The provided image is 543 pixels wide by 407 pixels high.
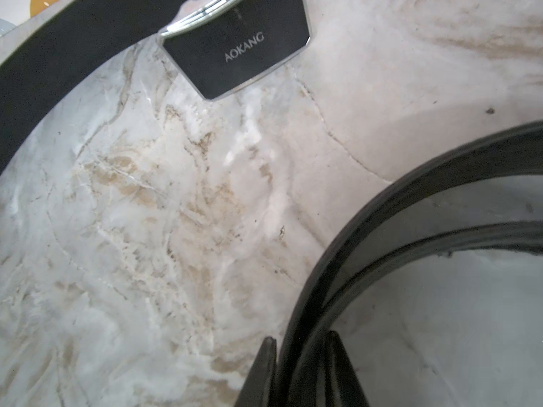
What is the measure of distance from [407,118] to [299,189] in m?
0.054

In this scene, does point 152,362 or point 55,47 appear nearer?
point 152,362

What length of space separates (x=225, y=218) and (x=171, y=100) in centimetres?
8.6

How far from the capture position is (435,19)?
103mm

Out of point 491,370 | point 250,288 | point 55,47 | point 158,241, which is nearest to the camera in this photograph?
point 491,370

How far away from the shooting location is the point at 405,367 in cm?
7.9

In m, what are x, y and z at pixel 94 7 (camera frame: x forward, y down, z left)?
(0.168, -0.116, 0.111)

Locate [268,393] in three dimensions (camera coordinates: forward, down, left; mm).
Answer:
(59, 45, 1)

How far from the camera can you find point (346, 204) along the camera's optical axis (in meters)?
0.100

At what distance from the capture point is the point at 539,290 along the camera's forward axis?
0.226ft

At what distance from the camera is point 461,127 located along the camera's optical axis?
0.089 m

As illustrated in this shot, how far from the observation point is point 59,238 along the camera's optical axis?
6.73 inches

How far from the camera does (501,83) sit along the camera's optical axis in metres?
0.087

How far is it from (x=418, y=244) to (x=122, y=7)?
219 millimetres

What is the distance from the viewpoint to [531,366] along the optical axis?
66mm

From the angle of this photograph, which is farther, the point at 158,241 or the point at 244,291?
the point at 158,241

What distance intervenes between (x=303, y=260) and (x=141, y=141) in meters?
0.127
